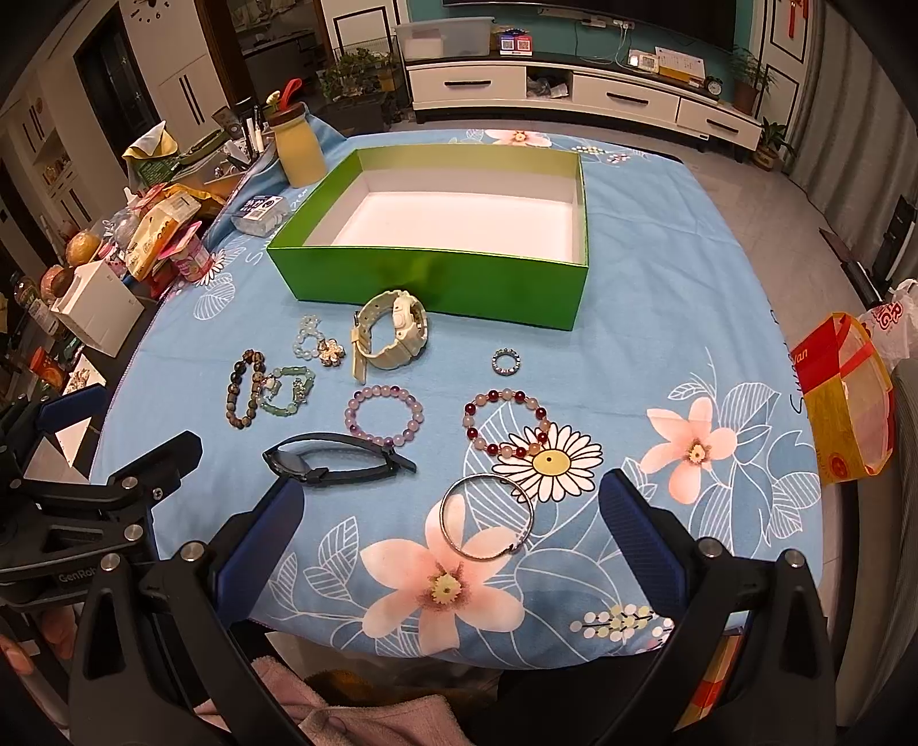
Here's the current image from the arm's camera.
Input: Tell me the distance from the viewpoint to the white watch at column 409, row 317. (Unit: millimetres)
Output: Approx. 263 mm.
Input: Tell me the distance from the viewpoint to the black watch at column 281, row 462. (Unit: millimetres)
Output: Approx. 231 mm.
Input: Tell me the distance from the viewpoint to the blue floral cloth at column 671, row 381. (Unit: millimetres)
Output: Approx. 254 mm.
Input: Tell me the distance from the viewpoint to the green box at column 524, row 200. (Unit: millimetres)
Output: Approx. 388 mm.
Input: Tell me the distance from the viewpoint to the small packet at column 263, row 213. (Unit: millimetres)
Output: Approx. 399 mm.
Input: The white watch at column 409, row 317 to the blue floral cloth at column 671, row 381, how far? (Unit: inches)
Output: Approx. 8.6 in.
